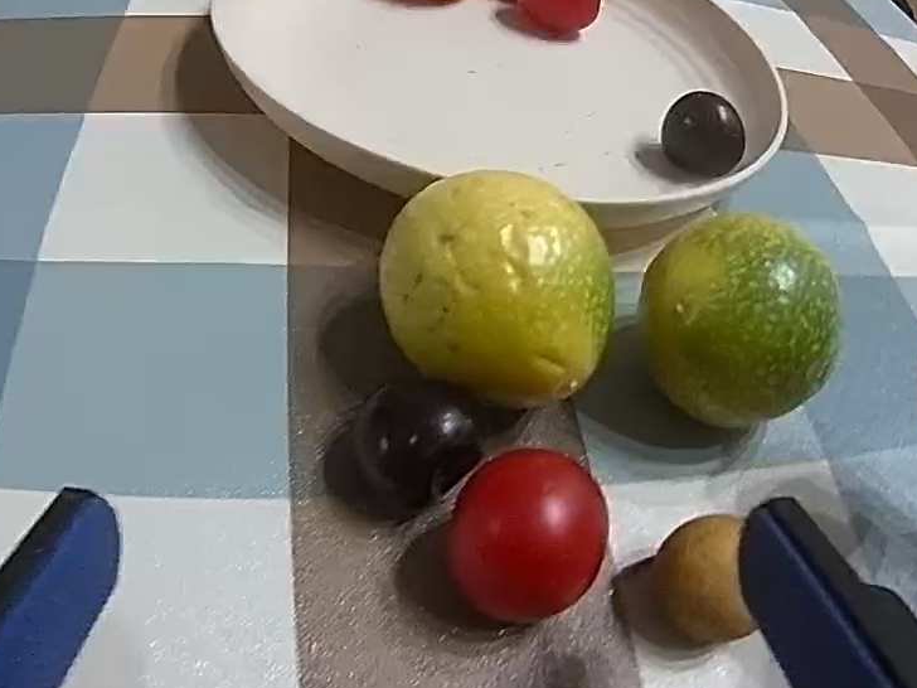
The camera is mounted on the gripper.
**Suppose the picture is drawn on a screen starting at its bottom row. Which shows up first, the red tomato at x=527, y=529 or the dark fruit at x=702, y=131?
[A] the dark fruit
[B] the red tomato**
B

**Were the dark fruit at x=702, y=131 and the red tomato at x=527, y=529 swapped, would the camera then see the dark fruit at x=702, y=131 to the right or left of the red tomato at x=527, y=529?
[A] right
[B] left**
B

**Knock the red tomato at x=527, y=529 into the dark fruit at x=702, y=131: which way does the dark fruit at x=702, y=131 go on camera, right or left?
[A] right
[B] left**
A

